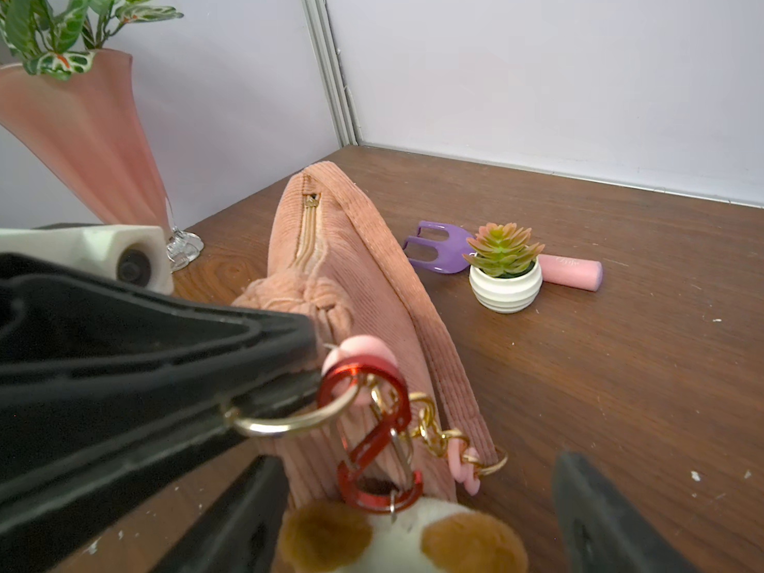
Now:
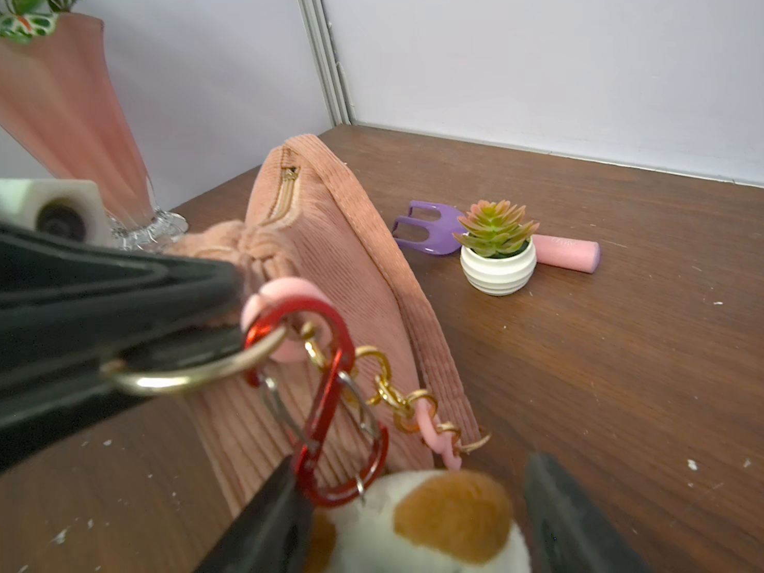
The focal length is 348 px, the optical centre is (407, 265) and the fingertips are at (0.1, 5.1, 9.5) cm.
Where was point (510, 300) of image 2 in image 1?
[518, 318]
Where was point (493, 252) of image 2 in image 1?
[501, 272]
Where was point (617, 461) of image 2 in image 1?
[624, 473]
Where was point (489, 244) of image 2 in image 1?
[497, 264]
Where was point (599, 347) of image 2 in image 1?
[604, 363]
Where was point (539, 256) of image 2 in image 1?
[544, 275]
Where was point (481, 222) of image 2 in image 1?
[489, 244]
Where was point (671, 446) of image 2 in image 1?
[675, 458]
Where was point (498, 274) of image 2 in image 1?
[506, 293]
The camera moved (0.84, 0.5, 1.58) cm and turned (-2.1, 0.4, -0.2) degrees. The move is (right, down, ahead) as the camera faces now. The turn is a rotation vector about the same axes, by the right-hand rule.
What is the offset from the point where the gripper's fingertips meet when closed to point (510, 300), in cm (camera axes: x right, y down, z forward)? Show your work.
Match in image 1: (518, 318)
Lens distortion: small
With the camera's turn undone = (518, 318) rotated by (2.1, -0.4, 0.2) degrees = (515, 305)
Shift in x = 515 - 510 = 5 px, too small to triangulate
Estimated depth ~ 30.9 cm
Right of the camera = (x - centre x) * depth / focal length = (510 - 407) * 30.9 / 348 = 9.1 cm
Down from the camera = (y - centre y) * depth / focal length = (300 - 265) * 30.9 / 348 = 3.1 cm
Offset = (right, down, depth) - fingertips = (9.1, 3.1, 30.9) - (0.1, 5.1, 9.5) = (9.0, -2.0, 21.4) cm
Between the fingers? no
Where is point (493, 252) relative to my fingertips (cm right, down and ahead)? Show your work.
Match in image 1: (501, 272)
Lens distortion: small
With the camera's turn undone = (501, 272) rotated by (2.1, -0.4, 0.2) degrees = (498, 260)
Shift in y = 260 - 252 = 8 px, too small to triangulate
Estimated depth ~ 28.9 cm
Right of the camera = (x - centre x) * depth / focal length = (493 - 407) * 28.9 / 348 = 7.1 cm
Down from the camera = (y - centre y) * depth / focal length = (252 - 265) * 28.9 / 348 = -1.1 cm
Offset = (right, down, depth) - fingertips = (7.1, -1.1, 28.9) - (0.1, 5.1, 9.5) = (7.0, -6.2, 19.4) cm
Between the fingers? no
